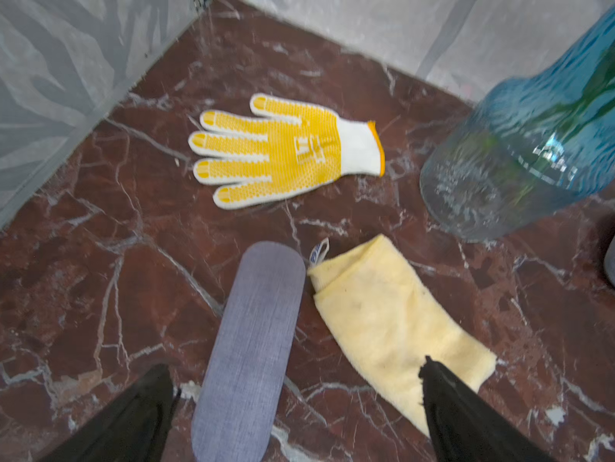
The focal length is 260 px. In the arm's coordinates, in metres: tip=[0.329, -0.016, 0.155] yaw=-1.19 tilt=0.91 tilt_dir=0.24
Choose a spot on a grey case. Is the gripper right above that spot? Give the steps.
Grey case: at (248, 340)
Going straight down, the gripper lands at: (270, 366)
Offset right in the image ≈ -0.018 m
Offset up in the image ≈ 0.017 m
Image right, in the arm's axes = (cos(yaw), sin(yaw)) = (cos(-1.19), sin(-1.19)) = (0.372, -0.928)
Image up, in the arm's axes = (-sin(yaw), cos(yaw)) = (0.928, 0.372)
Move = offset right × image right + offset up × image up = -0.018 × (0.372, -0.928) + 0.017 × (0.928, 0.372) = (0.009, 0.023) m
Target = tip + move = (0.329, -0.016) + (0.009, 0.023) = (0.338, 0.007) m
Distance to move = √(0.009² + 0.023²) = 0.025 m
Lined up (within 0.02 m)? 0.025 ≥ 0.02, so no
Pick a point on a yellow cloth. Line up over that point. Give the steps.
Yellow cloth: at (388, 312)
Going straight down, the gripper lands at: (270, 366)
Offset right in the image ≈ 0.103 m
Offset up in the image ≈ 0.040 m
Image right, in the arm's axes = (cos(yaw), sin(yaw)) = (cos(-1.19), sin(-1.19)) = (0.372, -0.928)
Image up, in the arm's axes = (-sin(yaw), cos(yaw)) = (0.928, 0.372)
Move = offset right × image right + offset up × image up = 0.103 × (0.372, -0.928) + 0.040 × (0.928, 0.372) = (0.075, -0.081) m
Target = tip + move = (0.329, -0.016) + (0.075, -0.081) = (0.404, -0.097) m
Distance to move = √(0.075² + (-0.081)²) = 0.110 m
Already lined up (within 0.02 m)? 0.110 ≥ 0.02, so no
